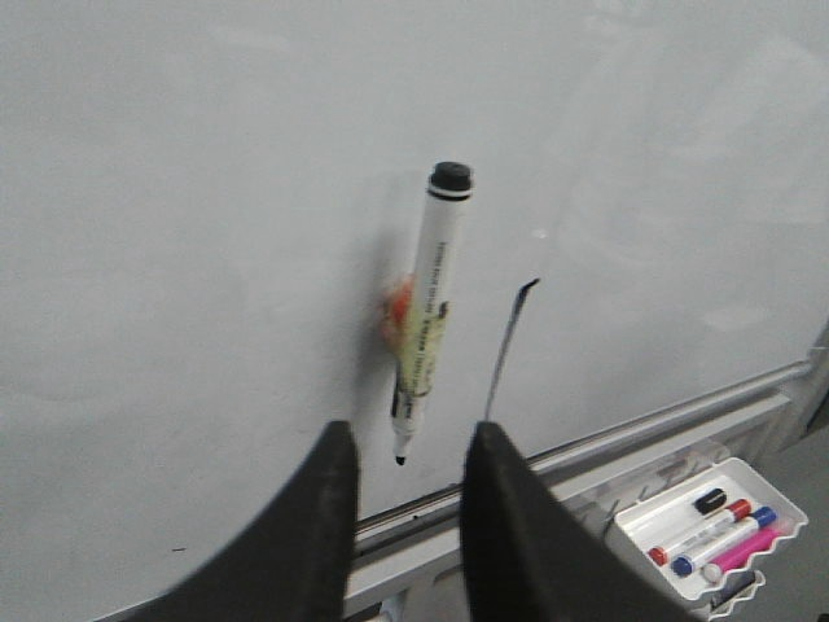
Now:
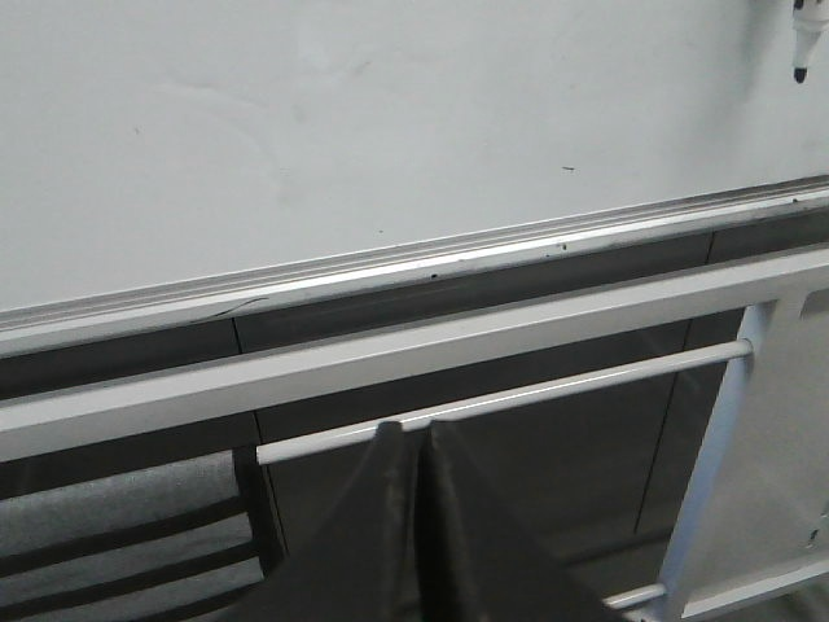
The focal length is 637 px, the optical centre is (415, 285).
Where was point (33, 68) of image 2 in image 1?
out of view
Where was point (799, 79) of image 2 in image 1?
[400, 463]
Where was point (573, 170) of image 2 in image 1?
[184, 550]
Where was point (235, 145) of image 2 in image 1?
out of view
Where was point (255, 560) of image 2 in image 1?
out of view
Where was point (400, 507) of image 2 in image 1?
on the gripper
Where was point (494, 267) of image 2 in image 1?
out of view
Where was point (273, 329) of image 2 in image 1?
out of view
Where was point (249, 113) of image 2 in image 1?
out of view
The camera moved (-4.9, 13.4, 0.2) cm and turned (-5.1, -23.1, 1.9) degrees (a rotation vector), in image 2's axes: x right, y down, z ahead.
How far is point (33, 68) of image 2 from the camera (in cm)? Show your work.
In image 1: out of view, so can't triangulate
Depth by eye ≈ 20.5 cm
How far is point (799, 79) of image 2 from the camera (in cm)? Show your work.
In image 1: (400, 463)
Lens distortion: small
Corrected for the turn = (400, 463) rotated by (5.1, 23.1, -1.9) degrees = (672, 410)
Parallax in y = 410 - 79 = 331 px
Pixels from centre = 410 - 285 = 125 px
Depth = (focal length · move down - pixels from centre · move ahead) / parallax = (637 · 13.4 - 125 · 0.2) / 331 = (8535.8 - 25) / 331 = 8510.8 / 331 = 25.7 cm
